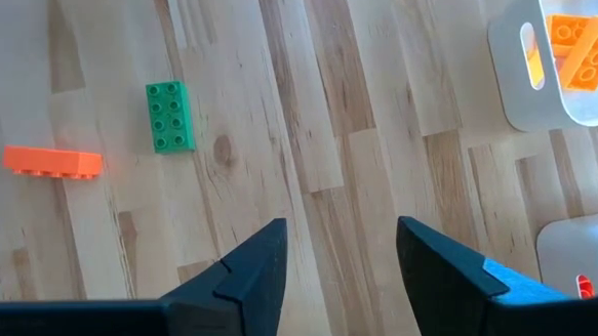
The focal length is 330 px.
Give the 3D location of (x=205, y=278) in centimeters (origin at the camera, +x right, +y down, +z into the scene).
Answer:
(-1.9, 2.2, 6.8)

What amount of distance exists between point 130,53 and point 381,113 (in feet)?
0.83

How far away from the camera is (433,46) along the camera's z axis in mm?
339

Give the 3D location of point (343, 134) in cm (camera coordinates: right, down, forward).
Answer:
(4.5, -3.3, 33.4)

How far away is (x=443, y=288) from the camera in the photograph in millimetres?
72

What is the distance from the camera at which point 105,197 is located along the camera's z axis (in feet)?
1.07

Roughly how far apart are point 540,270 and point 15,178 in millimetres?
528

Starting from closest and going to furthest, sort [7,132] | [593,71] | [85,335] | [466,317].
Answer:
[85,335] → [466,317] → [593,71] → [7,132]

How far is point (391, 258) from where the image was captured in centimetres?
32.8

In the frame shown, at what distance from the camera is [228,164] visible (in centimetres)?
33.1

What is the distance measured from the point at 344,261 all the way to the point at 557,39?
304 mm

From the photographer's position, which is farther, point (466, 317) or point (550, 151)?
point (550, 151)

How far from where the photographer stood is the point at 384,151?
1.095 feet

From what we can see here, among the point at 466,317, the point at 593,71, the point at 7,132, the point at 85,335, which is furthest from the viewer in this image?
the point at 7,132

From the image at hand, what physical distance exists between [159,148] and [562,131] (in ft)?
1.33

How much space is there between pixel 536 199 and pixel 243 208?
30.1 cm

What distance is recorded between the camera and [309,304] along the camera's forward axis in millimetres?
325

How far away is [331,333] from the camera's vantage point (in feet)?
1.06

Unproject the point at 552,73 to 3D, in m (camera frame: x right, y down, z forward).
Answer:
(0.203, -0.076, 0.257)

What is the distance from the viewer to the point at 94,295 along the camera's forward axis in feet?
1.06

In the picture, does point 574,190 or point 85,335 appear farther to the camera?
point 574,190

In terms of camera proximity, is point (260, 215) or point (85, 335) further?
point (260, 215)

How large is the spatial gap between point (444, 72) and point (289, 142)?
17.6cm
